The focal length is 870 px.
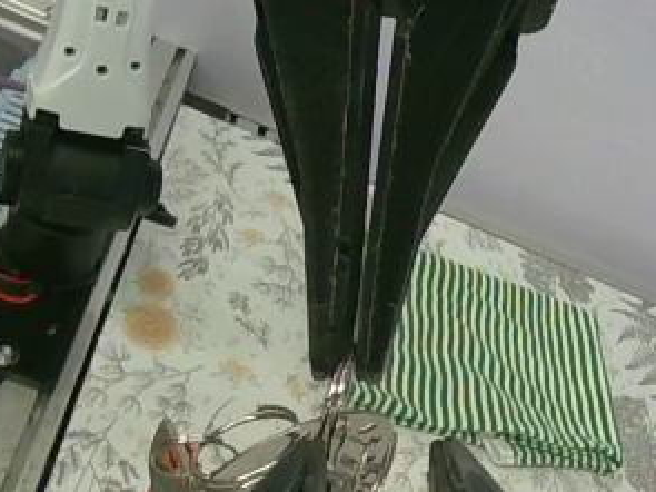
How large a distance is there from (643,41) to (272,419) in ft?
1.567

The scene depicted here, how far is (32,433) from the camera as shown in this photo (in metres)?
0.535

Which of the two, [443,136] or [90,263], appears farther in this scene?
[90,263]

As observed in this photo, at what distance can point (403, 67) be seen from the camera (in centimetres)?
13.2

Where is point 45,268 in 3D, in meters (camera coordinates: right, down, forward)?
(-0.184, 0.016, 0.583)

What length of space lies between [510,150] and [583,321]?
0.188m

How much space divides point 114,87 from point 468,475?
423 mm

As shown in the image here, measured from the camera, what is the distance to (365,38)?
0.432 ft

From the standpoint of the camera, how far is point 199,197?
2.400 feet

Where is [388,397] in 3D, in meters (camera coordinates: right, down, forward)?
(0.046, 0.115, 0.654)

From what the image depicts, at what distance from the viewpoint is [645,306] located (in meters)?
0.898

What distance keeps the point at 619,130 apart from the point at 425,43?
0.772 m

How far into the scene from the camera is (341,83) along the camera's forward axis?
0.134m

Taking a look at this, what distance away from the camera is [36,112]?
1.637 feet

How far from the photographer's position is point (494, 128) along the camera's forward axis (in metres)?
0.868

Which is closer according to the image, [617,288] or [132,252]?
[132,252]

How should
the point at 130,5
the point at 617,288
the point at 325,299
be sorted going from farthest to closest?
1. the point at 617,288
2. the point at 130,5
3. the point at 325,299
